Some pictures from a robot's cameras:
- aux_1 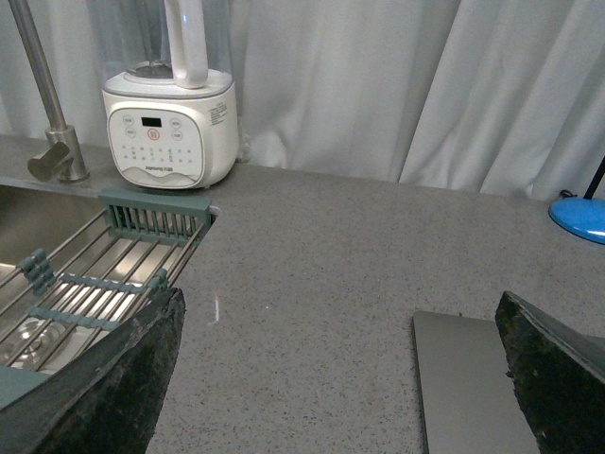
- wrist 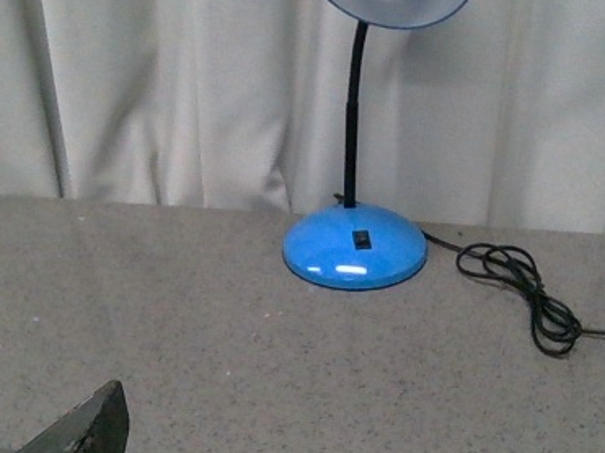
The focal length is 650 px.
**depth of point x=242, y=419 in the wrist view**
about 44.3 centimetres

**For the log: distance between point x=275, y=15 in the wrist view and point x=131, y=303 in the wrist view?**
about 29.5 centimetres

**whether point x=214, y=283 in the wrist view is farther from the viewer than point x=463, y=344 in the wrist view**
yes

